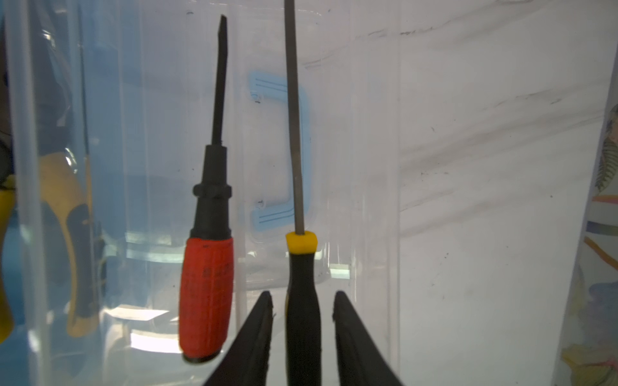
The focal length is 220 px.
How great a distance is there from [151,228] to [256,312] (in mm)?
160

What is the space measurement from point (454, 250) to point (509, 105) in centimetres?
16.1

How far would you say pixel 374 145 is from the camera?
0.217 m

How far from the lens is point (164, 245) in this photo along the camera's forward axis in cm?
19.2

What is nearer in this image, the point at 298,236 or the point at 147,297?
the point at 298,236

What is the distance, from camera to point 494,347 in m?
0.247

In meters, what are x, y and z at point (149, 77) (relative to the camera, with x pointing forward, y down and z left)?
(0.185, -0.084, 0.129)

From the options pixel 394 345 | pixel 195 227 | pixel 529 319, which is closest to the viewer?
pixel 195 227

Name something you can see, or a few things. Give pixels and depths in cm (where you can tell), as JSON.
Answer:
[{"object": "orange screwdriver", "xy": [205, 290], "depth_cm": 7.7}, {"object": "black screwdriver", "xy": [303, 267], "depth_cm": 8.4}, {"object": "transparent lid", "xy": [362, 100]}]

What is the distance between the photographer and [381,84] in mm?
216

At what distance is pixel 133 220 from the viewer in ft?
0.614

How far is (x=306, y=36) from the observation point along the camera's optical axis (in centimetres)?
20.4

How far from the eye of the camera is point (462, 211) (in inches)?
9.21

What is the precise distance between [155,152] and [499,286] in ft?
1.243

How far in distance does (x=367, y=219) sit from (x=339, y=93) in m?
0.120

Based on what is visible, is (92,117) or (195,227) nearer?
(195,227)

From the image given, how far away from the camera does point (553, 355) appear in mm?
259

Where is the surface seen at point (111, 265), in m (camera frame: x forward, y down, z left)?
(0.186, 0.067, 0.163)
